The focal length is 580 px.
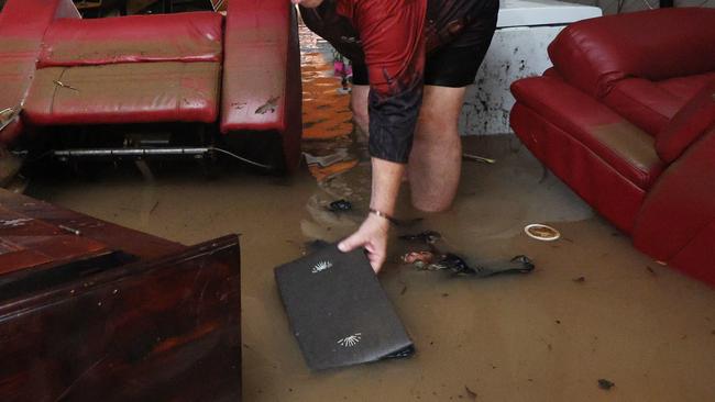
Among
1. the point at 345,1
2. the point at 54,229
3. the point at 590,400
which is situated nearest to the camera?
the point at 54,229

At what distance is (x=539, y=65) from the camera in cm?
251

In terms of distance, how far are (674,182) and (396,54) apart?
0.74 meters

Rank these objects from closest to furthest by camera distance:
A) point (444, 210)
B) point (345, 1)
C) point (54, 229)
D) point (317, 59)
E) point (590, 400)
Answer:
1. point (54, 229)
2. point (590, 400)
3. point (345, 1)
4. point (444, 210)
5. point (317, 59)

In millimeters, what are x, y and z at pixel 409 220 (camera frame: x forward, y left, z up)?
(1844, -165, -61)

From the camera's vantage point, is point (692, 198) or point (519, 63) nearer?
point (692, 198)

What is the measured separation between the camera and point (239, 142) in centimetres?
190

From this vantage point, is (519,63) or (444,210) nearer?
(444,210)

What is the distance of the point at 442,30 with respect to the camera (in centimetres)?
158

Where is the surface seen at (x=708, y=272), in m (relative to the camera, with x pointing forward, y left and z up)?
(1.39, -0.84, -0.17)

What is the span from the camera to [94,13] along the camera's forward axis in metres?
4.18

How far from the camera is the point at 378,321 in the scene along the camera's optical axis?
1246mm

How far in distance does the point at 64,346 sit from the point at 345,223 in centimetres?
113

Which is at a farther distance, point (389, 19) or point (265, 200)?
point (265, 200)

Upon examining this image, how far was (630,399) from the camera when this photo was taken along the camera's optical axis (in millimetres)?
1122

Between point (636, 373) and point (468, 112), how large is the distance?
156 centimetres

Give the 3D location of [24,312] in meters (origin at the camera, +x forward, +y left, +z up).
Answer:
(0.69, 0.39, -0.13)

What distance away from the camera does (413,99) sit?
1.37 metres

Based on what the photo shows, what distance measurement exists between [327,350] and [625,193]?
912 millimetres

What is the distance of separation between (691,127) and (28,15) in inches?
81.5

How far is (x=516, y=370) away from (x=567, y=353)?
132 mm

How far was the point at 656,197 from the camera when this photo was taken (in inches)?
57.1

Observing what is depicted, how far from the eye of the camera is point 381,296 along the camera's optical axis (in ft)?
4.19
